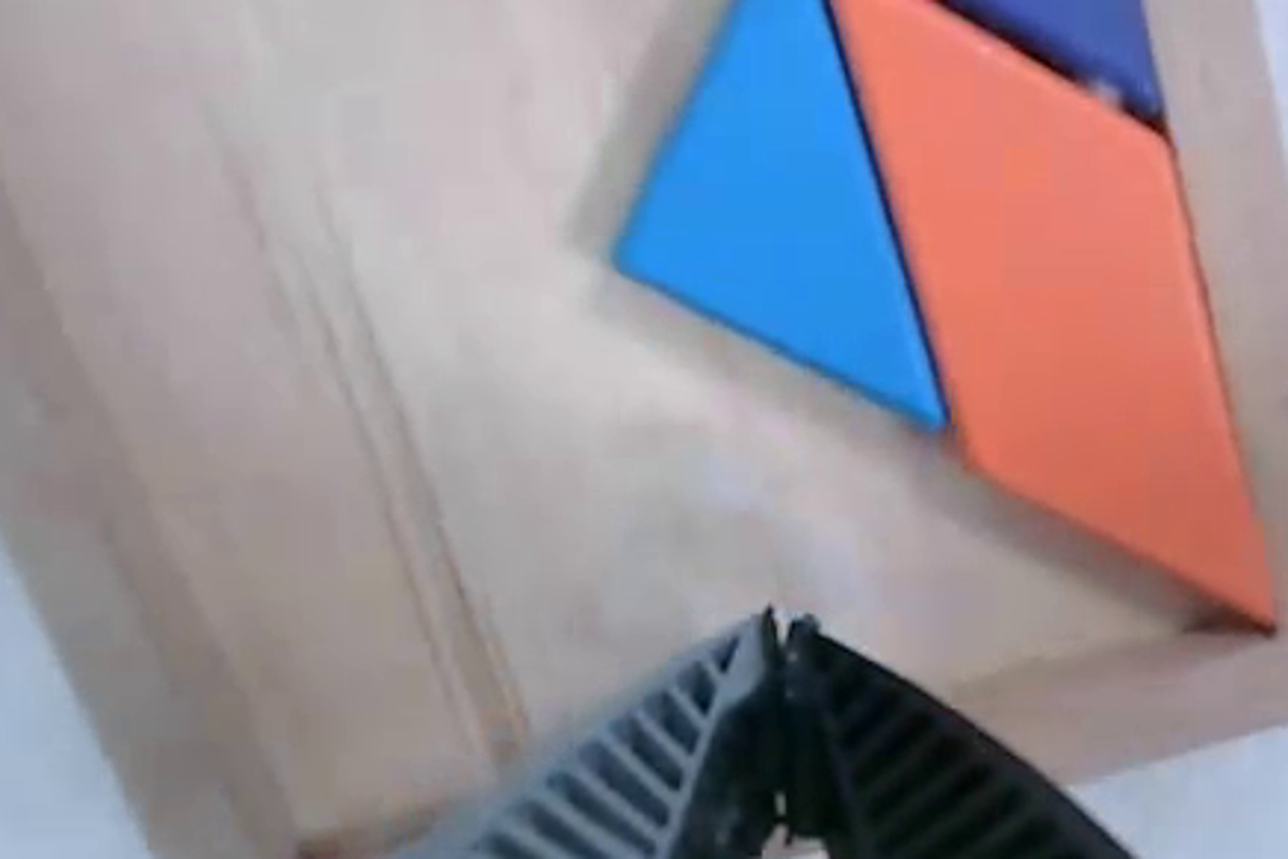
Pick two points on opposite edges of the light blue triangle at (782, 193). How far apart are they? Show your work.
Real size ≈ 2.2 cm
Edge pixels: (620, 241), (872, 167)
Size in the image = √((872 − 620)² + (241 − 167)²) = 263 px
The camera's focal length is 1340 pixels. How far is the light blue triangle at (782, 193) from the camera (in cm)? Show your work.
Distance = focal length × real size ÷ size in the image = 1340 × 2.2 ÷ 263 = 11.2 cm
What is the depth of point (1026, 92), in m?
0.108
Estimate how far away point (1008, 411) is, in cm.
11.6
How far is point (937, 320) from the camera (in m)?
0.113
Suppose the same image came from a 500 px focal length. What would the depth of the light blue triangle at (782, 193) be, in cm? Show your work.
Distance = focal length × real size ÷ size in the image = 500 × 2.2 ÷ 263 = 4.2 cm
